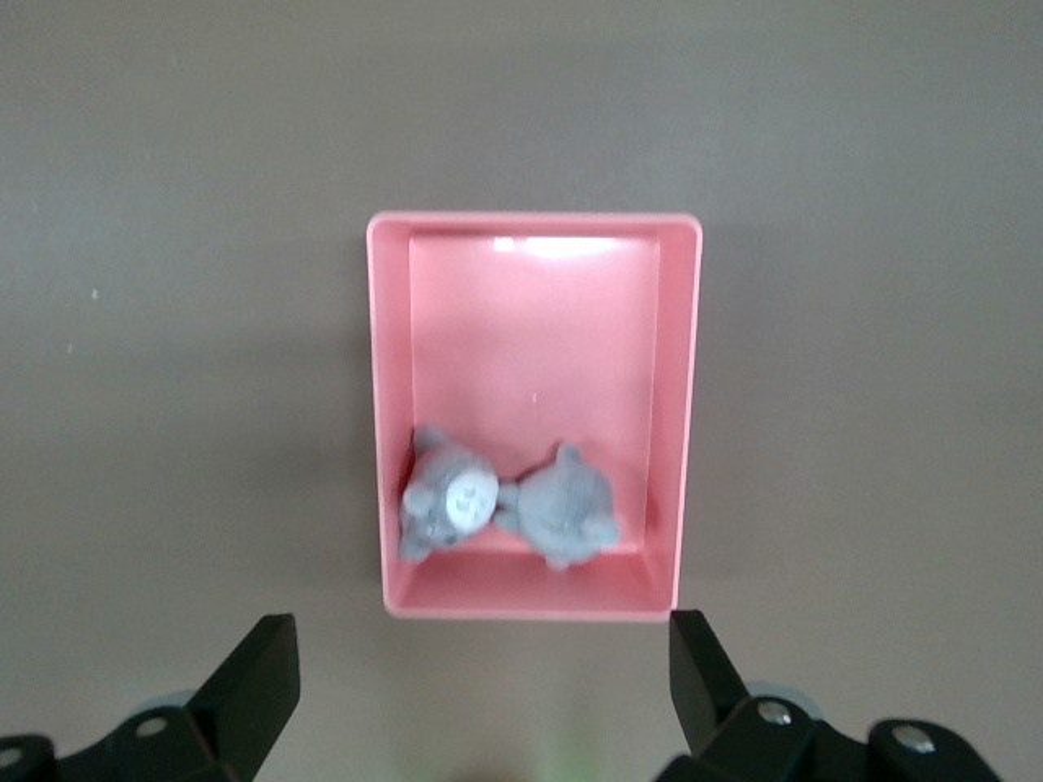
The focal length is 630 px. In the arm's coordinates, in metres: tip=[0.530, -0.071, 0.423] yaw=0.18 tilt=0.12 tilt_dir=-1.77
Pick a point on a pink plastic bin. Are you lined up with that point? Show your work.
Pink plastic bin: at (530, 333)
Going straight down, the gripper lands at: (529, 354)
Offset right in the image: about 0.001 m
Offset up in the image: about 0.019 m
Image right, in the arm's axes = (cos(yaw), sin(yaw)) = (cos(0.18), sin(0.18)) = (0.984, 0.179)
Image up, in the arm's axes = (-sin(yaw), cos(yaw)) = (-0.179, 0.984)
Move = offset right * image right + offset up * image up = 0.001 * (0.984, 0.179) + 0.019 * (-0.179, 0.984) = (-0.002, 0.019) m
Target = tip + move = (0.530, -0.071) + (-0.002, 0.019) = (0.528, -0.052) m
Length of the move = sqrt((-0.002)^2 + 0.019^2) = 0.019 m
Lined up (within 0.02 m)? 0.019 < 0.02, so yes
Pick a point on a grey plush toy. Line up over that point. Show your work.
Grey plush toy: at (559, 509)
Going straight down, the gripper lands at: (529, 354)
Offset right in the image: about 0.026 m
Offset up in the image: about -0.123 m
Image right, in the arm's axes = (cos(yaw), sin(yaw)) = (cos(0.18), sin(0.18)) = (0.984, 0.179)
Image up, in the arm's axes = (-sin(yaw), cos(yaw)) = (-0.179, 0.984)
Move = offset right * image right + offset up * image up = 0.026 * (0.984, 0.179) + (-0.123) * (-0.179, 0.984) = (0.048, -0.116) m
Target = tip + move = (0.530, -0.071) + (0.048, -0.116) = (0.578, -0.187) m
Length of the move = sqrt(0.048^2 + (-0.116)^2) = 0.126 m
Already lined up (within 0.02 m)? 0.126 >= 0.02, so no
